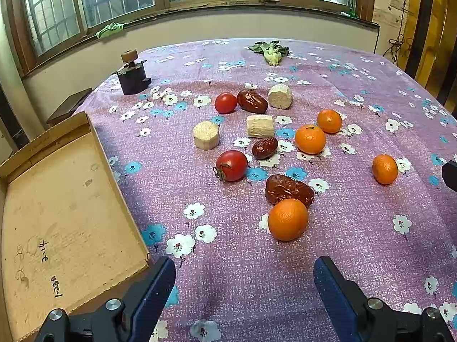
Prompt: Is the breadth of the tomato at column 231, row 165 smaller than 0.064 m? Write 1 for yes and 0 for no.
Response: 1

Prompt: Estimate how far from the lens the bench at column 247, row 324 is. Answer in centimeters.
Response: 13.8 cm

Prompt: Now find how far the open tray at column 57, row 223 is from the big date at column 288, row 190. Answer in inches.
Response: 9.6 in

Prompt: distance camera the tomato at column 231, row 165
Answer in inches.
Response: 8.0 in

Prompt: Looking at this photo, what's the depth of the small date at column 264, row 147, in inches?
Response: 8.9 in

